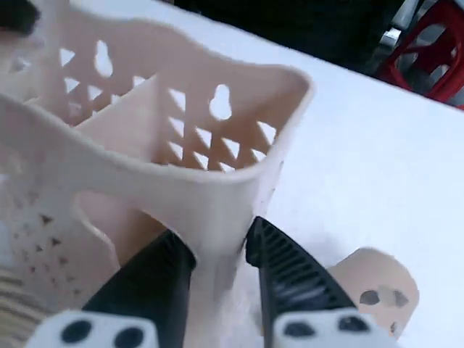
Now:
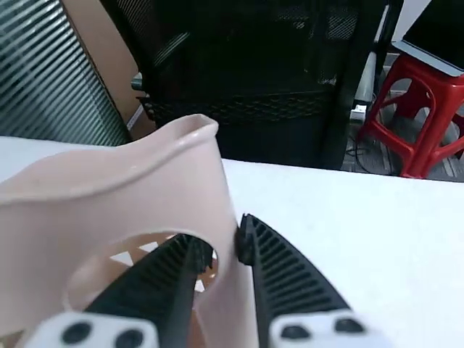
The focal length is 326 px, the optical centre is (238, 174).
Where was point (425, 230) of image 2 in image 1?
[434, 146]
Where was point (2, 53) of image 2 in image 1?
out of view
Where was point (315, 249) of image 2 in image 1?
[327, 138]
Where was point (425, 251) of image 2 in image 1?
[429, 164]
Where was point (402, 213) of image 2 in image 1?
[418, 127]
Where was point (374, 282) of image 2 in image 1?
[375, 178]
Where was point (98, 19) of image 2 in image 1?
out of view
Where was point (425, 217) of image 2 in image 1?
[438, 136]
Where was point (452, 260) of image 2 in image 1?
[451, 177]
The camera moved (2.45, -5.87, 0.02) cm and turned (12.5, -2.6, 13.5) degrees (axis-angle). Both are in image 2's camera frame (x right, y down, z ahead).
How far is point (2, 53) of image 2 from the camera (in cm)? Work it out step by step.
Same point in image 1: out of view, so can't triangulate
Estimated depth ≈ 74.8 cm
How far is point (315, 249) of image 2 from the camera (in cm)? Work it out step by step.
Same point in image 1: (327, 138)
Lens distortion: small
Without the rotation = (327, 138) rotated by (-12.5, 2.6, -13.5) degrees = (340, 187)
Shift in y = 187 - 249 = -62 px
Pixels from centre = 187 - 174 = 13 px
Depth = (focal length · move down - pixels from centre · move ahead) / shift = (326 · (-5.87) - 13 · 0.02) / (-62) = (-1913.62 - 0.26) / (-62) = -1913.88 / (-62) = 30.9 cm
